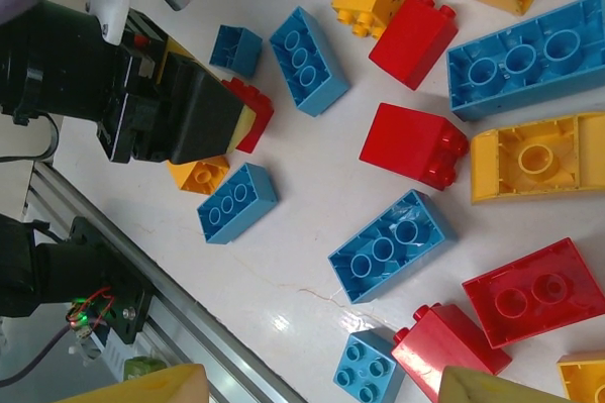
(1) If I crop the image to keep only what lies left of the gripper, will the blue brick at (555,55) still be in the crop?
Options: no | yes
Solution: no
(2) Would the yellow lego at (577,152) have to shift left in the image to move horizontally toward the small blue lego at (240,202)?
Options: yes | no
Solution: yes
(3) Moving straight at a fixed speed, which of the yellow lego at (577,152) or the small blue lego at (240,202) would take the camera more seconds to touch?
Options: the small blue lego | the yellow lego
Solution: the small blue lego
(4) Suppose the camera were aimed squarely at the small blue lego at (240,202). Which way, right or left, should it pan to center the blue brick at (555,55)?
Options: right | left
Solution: right
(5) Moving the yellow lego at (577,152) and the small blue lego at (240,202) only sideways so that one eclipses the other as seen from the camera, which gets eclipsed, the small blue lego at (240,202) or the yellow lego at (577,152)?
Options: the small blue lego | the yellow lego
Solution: the small blue lego
